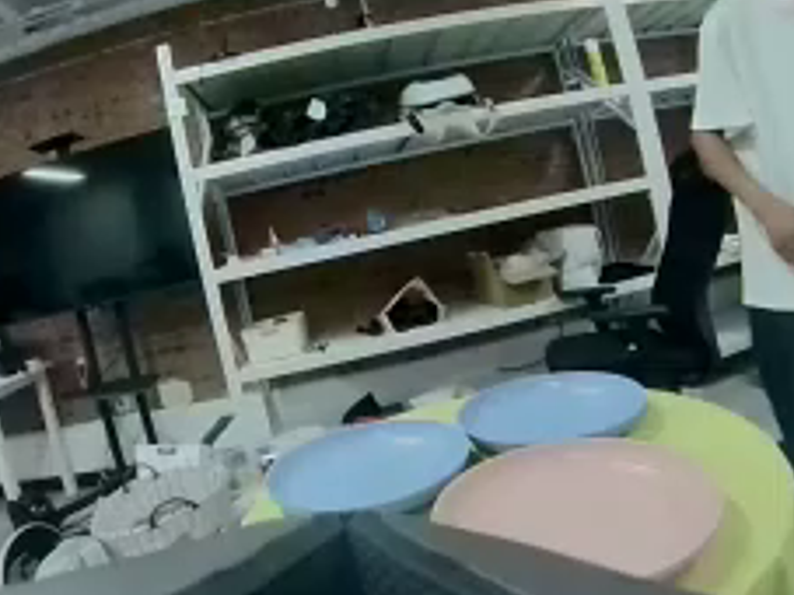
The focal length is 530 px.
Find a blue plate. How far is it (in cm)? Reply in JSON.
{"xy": [557, 407], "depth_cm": 70.6}
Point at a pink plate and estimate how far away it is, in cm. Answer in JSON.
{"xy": [627, 505], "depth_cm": 43.0}
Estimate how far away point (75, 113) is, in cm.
270.3
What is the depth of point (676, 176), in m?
1.81
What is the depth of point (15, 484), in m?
2.07
